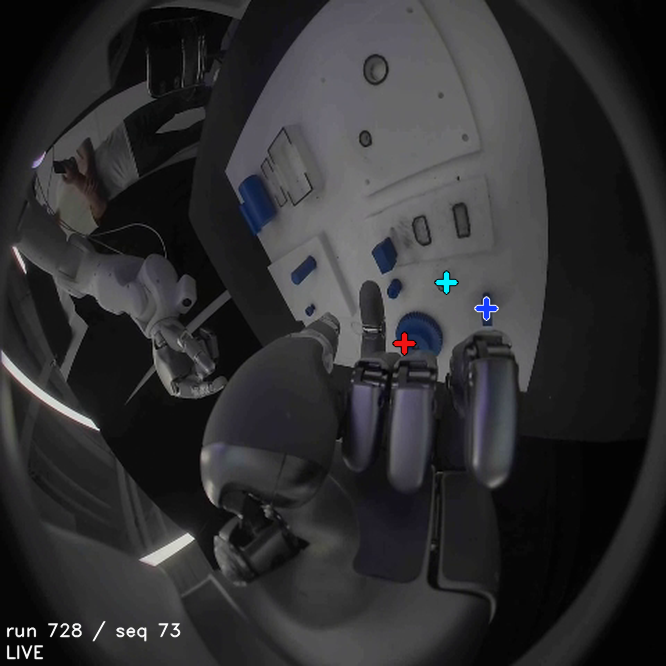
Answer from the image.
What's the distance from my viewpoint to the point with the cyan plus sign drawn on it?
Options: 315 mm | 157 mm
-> 157 mm
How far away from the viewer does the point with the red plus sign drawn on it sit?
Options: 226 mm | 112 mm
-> 226 mm
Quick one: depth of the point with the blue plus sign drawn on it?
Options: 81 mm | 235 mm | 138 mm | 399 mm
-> 138 mm
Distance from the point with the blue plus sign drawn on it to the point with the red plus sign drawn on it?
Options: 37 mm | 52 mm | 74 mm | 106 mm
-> 106 mm
